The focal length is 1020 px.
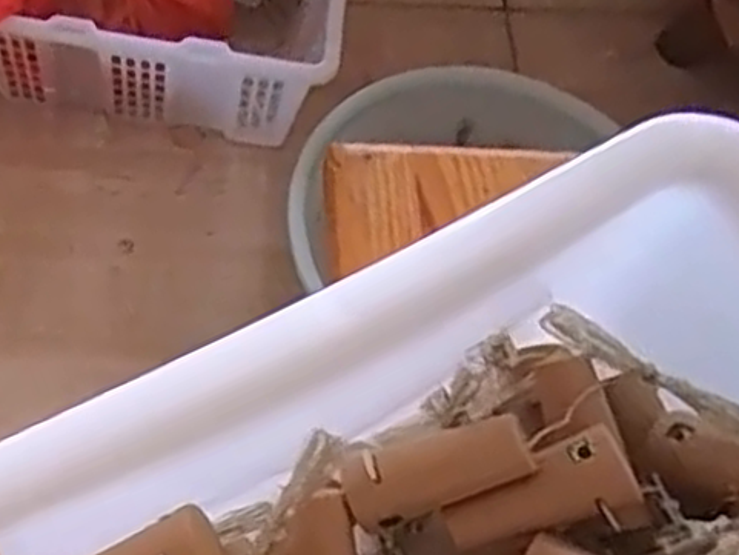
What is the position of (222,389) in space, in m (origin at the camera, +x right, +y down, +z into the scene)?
(-0.035, 0.026, 0.243)

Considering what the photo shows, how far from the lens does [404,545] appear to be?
1.096 ft

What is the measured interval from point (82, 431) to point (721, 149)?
183 mm

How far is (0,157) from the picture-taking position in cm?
94.2

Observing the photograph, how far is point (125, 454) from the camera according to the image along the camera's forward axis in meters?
0.235

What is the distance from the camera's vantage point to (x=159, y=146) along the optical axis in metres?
0.986

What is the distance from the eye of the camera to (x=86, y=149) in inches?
38.18

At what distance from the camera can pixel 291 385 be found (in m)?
0.254

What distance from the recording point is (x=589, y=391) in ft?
1.045

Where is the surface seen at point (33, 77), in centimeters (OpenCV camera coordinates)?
(-31.9, -19.0, 92.7)

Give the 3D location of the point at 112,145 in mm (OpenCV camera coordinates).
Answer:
(-251, -129, 975)

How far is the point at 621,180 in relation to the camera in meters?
0.295

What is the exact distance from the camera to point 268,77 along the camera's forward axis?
887mm

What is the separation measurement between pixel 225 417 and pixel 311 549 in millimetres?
69
